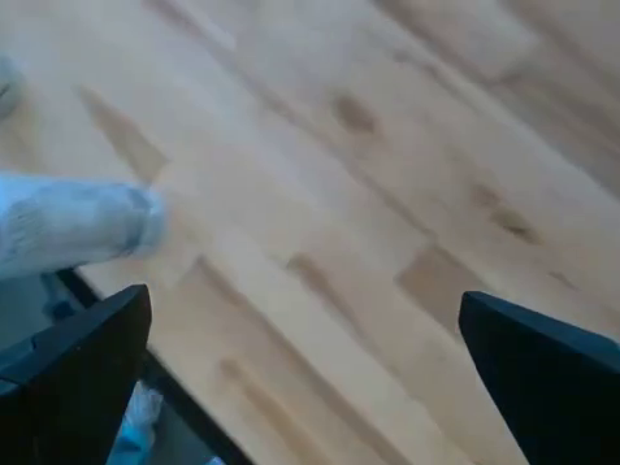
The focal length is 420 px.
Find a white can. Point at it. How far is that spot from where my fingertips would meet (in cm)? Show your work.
Where the fingertips would meet: pixel (316, 307), depth ≈ 10.9 cm
White can: pixel (0, 225), depth ≈ 19.5 cm
Forward = object depth - fingertip depth = 19.5 - 10.9 = 8.6 cm
Right of the fingertips ≈ -13.9 cm
Down from the fingertips ≈ -2.3 cm
Straight-line distance = sqrt(forward^2 + right^2 + down^2) = sqrt(8.6^2 + (-13.9)^2 + (-2.3)^2) = 16.5 cm
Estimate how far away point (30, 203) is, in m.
0.22
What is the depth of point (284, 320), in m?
0.32
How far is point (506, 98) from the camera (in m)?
0.27
